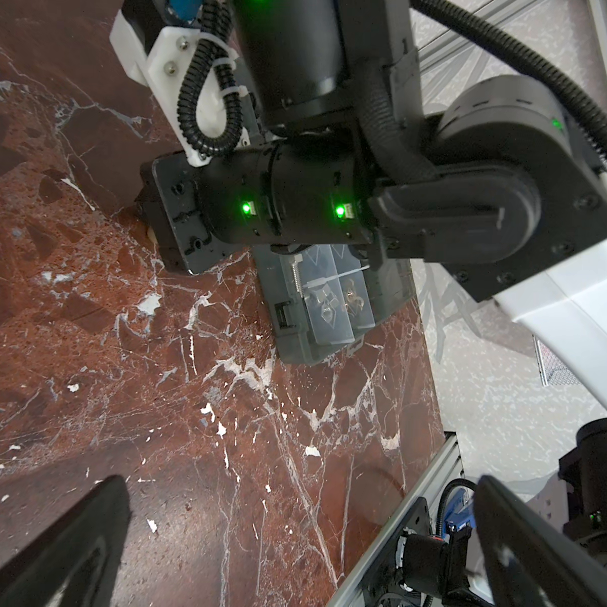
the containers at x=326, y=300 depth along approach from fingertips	29.9 centimetres
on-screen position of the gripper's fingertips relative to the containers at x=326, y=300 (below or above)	Below
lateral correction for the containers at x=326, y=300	Right
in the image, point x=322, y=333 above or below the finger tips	Above
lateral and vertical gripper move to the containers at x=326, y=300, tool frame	3.0 centimetres right, 9.1 centimetres down
